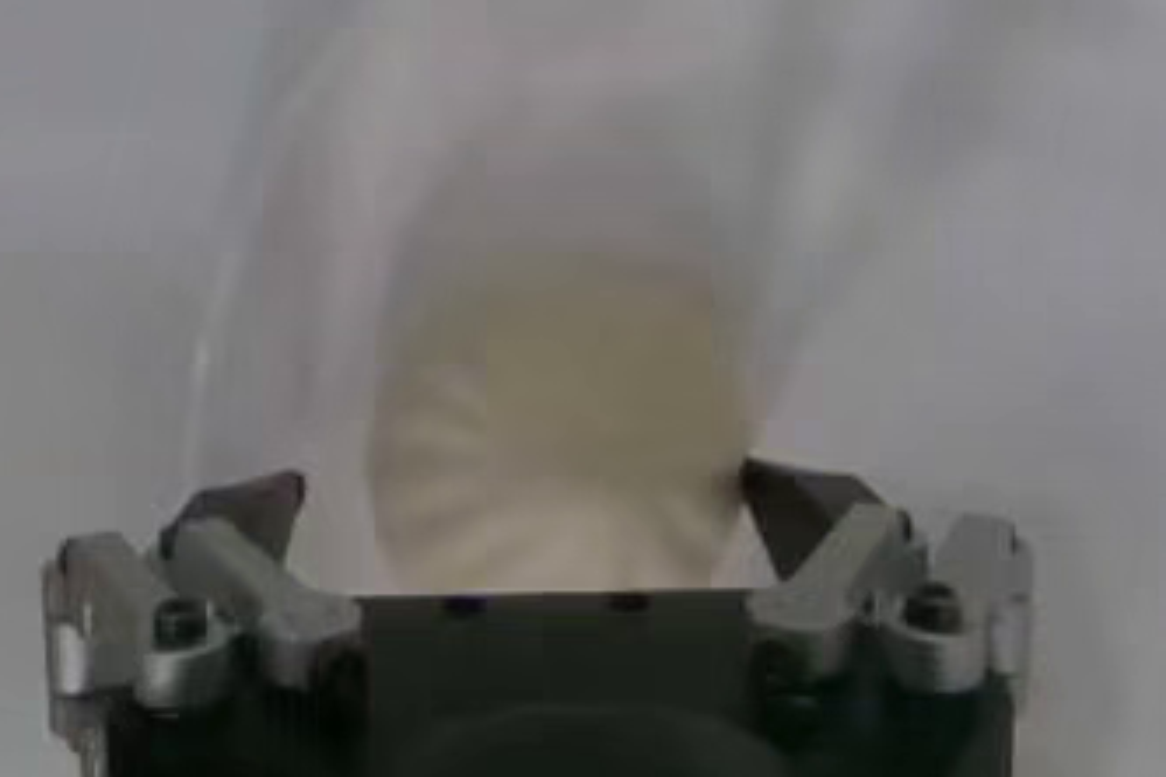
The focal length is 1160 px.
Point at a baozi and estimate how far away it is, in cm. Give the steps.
Position in the image: (551, 421)
Endpoints: (372, 430), (747, 430)
Span in the image = 747 - 372 = 375 px
Physical span ≈ 8.1 cm
Distance = focal length * physical span / span in the image = 1160 * 8.1 / 375 = 25.1 cm
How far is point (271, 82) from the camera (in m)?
0.26
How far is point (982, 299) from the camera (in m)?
0.25
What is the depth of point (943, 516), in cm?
25.1
